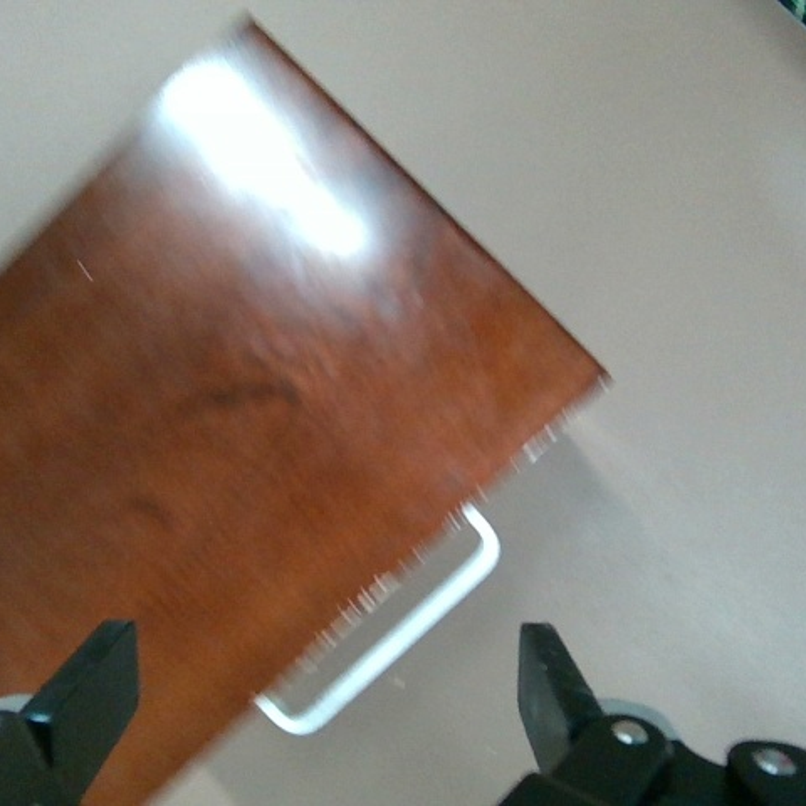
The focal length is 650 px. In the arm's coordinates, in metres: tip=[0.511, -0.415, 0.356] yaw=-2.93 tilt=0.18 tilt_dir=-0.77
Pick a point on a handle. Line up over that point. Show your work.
Handle: at (334, 692)
Going straight down, the gripper lands at: (377, 559)
Gap right in the picture ≈ -0.056 m
Gap up in the picture ≈ -0.140 m
Picture right, in the arm's axes = (cos(yaw), sin(yaw)) = (cos(-2.93), sin(-2.93)) = (-0.978, -0.210)
Picture up, in the arm's axes = (-sin(yaw), cos(yaw)) = (0.210, -0.978)
Move = gap right * picture right + gap up * picture up = -0.056 * (-0.978, -0.210) + (-0.140) * (0.210, -0.978) = (0.025, 0.149) m
New position = tip + move = (0.511, -0.415) + (0.025, 0.149) = (0.536, -0.266) m
Distance to move = sqrt(0.025^2 + 0.149^2) = 0.151 m
Lined up before moving (within 0.02 m)? 0.151 >= 0.02, so no
